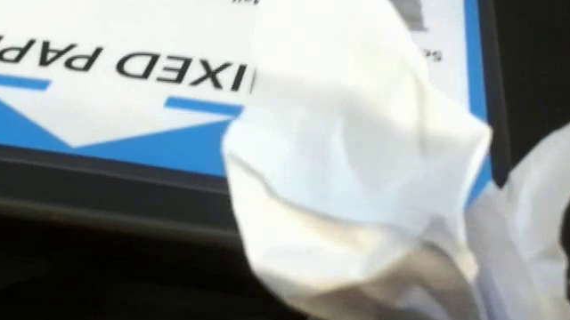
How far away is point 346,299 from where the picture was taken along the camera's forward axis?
12.6cm

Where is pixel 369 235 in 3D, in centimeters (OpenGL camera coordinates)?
(1.6, -1.5, -12.7)

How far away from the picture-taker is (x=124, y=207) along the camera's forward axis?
0.668 feet

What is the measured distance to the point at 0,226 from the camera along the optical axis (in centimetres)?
21.1

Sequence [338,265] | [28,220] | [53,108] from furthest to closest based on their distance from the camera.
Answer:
[53,108] → [28,220] → [338,265]

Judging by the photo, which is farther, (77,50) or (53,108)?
(77,50)

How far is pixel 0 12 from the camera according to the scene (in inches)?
11.11

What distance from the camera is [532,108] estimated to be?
0.251 meters

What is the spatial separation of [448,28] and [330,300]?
19.1cm

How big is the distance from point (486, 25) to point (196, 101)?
5.36 inches

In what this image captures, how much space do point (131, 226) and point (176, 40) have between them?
0.323ft

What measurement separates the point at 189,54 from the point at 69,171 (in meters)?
0.075

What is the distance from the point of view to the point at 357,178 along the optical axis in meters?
0.133

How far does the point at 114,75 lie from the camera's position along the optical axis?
0.252m

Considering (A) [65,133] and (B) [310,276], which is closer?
(B) [310,276]

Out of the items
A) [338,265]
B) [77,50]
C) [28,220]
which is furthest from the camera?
[77,50]

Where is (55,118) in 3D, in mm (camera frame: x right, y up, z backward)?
(-81, 14, -232)

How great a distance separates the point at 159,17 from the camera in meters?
0.284

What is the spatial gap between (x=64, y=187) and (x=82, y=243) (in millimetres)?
19

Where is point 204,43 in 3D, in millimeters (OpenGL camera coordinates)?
(-33, 48, -271)

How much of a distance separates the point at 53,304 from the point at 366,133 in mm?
366

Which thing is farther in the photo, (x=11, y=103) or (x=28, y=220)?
(x=11, y=103)

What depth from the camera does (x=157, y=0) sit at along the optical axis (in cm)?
29.5
